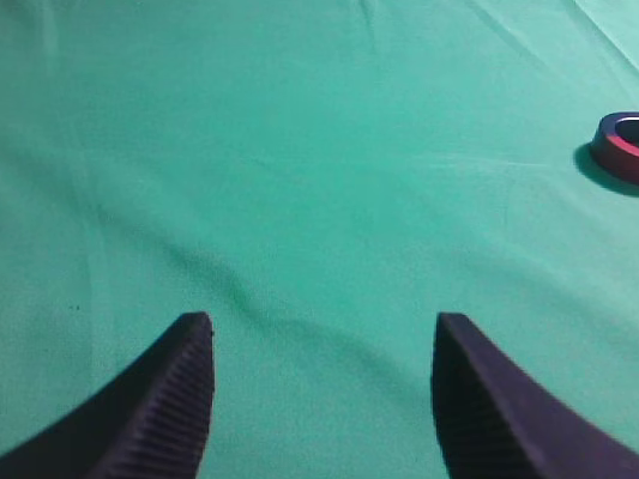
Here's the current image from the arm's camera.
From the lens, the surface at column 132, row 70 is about 40.4 cm away.
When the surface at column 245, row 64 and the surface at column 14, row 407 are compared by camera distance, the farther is the surface at column 245, row 64.
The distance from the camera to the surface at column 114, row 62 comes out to 41.0 cm.
